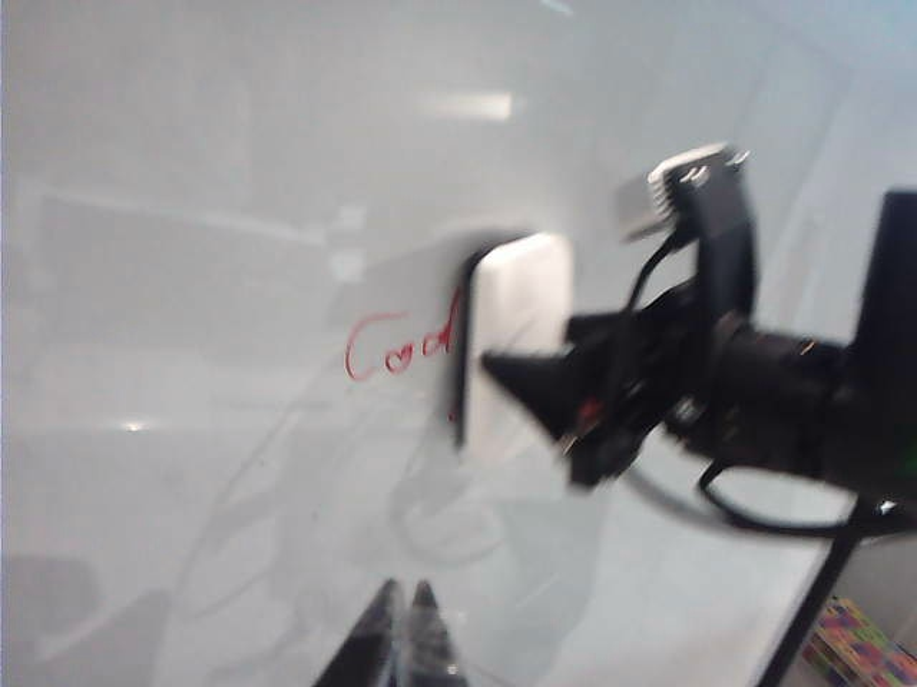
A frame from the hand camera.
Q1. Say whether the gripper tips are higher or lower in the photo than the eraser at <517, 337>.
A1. lower

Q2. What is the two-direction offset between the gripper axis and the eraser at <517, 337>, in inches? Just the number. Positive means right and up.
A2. (1.3, -3.5)

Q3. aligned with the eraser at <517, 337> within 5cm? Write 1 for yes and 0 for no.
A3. 0

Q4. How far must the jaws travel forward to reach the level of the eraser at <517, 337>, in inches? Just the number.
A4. 9.8

